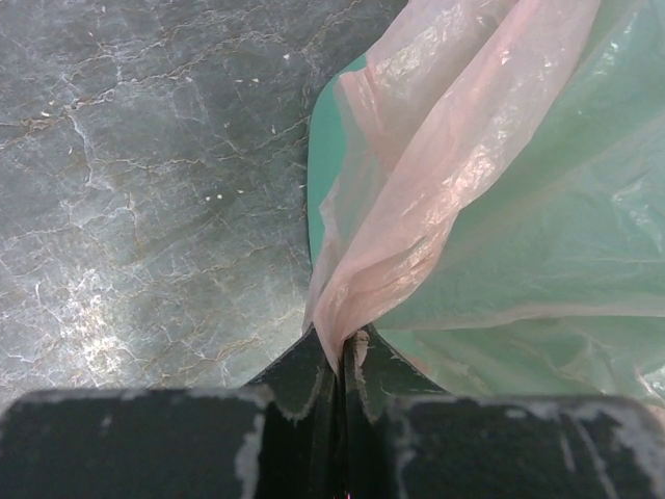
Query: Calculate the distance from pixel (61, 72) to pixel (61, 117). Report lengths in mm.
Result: 25
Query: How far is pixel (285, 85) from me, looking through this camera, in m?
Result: 0.295
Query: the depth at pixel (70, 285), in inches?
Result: 10.4
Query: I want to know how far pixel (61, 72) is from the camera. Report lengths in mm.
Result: 250
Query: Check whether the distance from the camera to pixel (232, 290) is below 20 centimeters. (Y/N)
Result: N
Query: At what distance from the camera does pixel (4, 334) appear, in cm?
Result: 25.6
